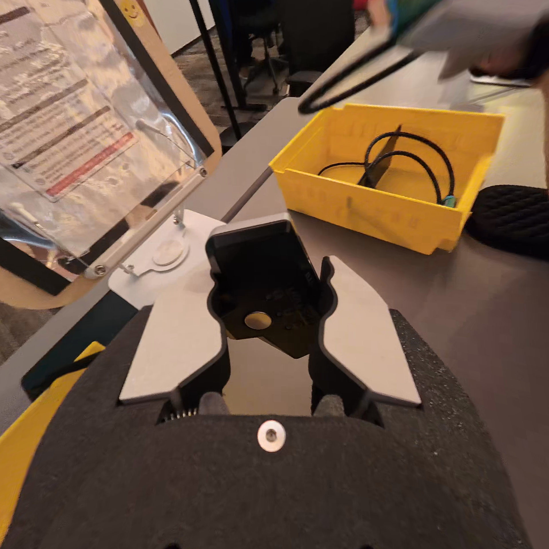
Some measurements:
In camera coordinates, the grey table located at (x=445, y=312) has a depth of 30.5 cm.
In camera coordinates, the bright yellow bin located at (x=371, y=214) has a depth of 34.4 cm.
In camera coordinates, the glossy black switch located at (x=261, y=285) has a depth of 10.8 cm.
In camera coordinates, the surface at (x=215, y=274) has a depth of 10.6 cm.
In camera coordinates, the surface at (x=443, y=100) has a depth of 59.1 cm.
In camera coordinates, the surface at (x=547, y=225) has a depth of 31.7 cm.
